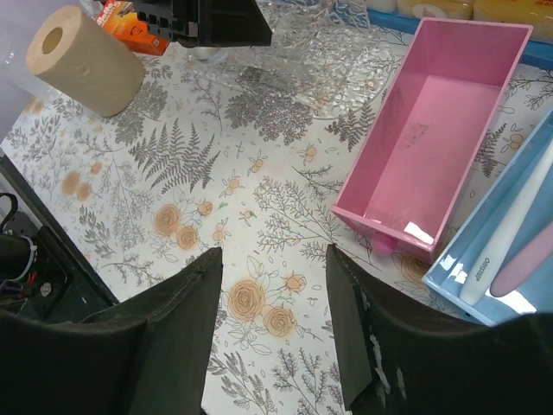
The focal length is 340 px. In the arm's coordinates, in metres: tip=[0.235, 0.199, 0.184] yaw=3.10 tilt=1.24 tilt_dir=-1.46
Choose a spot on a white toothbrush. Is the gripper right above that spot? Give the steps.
White toothbrush: pixel (486, 267)
Spot straight below the gripper: (357, 291)
Error right in the picture ≈ 0.098 m
Error up in the picture ≈ 0.010 m
Picture right, in the arm's axes = (cos(yaw), sin(yaw)) = (cos(3.10), sin(3.10)) = (-0.999, 0.042)
Picture up, in the arm's axes = (-sin(yaw), cos(yaw)) = (-0.042, -0.999)
Move = error right * picture right + error up * picture up = 0.098 * (-0.999, 0.042) + 0.010 * (-0.042, -0.999) = (-0.098, -0.006) m
Target = tip + move = (0.235, 0.199) + (-0.098, -0.006) = (0.137, 0.193) m
Length of the move = sqrt((-0.098)^2 + (-0.006)^2) = 0.098 m
Lined up (within 0.02 m)? 0.098 >= 0.02, so no
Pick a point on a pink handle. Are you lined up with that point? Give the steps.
Pink handle: pixel (515, 272)
Spot straight below the gripper: (357, 291)
Error right in the picture ≈ 0.116 m
Error up in the picture ≈ 0.006 m
Picture right, in the arm's axes = (cos(yaw), sin(yaw)) = (cos(3.10), sin(3.10)) = (-0.999, 0.042)
Picture up, in the arm's axes = (-sin(yaw), cos(yaw)) = (-0.042, -0.999)
Move = error right * picture right + error up * picture up = 0.116 * (-0.999, 0.042) + 0.006 * (-0.042, -0.999) = (-0.116, -0.001) m
Target = tip + move = (0.235, 0.199) + (-0.116, -0.001) = (0.119, 0.198) m
Length of the move = sqrt((-0.116)^2 + (-0.001)^2) = 0.116 m
Lined up (within 0.02 m)? 0.116 >= 0.02, so no
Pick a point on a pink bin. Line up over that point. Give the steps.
Pink bin: pixel (398, 194)
Spot straight below the gripper: (357, 291)
Error right in the picture ≈ 0.044 m
Error up in the picture ≈ 0.082 m
Picture right, in the arm's axes = (cos(yaw), sin(yaw)) = (cos(3.10), sin(3.10)) = (-0.999, 0.042)
Picture up, in the arm's axes = (-sin(yaw), cos(yaw)) = (-0.042, -0.999)
Move = error right * picture right + error up * picture up = 0.044 * (-0.999, 0.042) + 0.082 * (-0.042, -0.999) = (-0.047, -0.080) m
Target = tip + move = (0.235, 0.199) + (-0.047, -0.080) = (0.188, 0.119) m
Length of the move = sqrt((-0.047)^2 + (-0.080)^2) = 0.093 m
Lined up before the move (within 0.02 m)? 0.093 >= 0.02, so no
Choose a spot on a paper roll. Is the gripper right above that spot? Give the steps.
Paper roll: pixel (73, 55)
Spot straight below the gripper: (357, 291)
Error right in the picture ≈ -0.305 m
Error up in the picture ≈ 0.290 m
Picture right, in the arm's axes = (cos(yaw), sin(yaw)) = (cos(3.10), sin(3.10)) = (-0.999, 0.042)
Picture up, in the arm's axes = (-sin(yaw), cos(yaw)) = (-0.042, -0.999)
Move = error right * picture right + error up * picture up = -0.305 * (-0.999, 0.042) + 0.290 * (-0.042, -0.999) = (0.293, -0.303) m
Target = tip + move = (0.235, 0.199) + (0.293, -0.303) = (0.528, -0.104) m
Length of the move = sqrt(0.293^2 + (-0.303)^2) = 0.421 m
Lined up (within 0.02 m)? 0.421 >= 0.02, so no
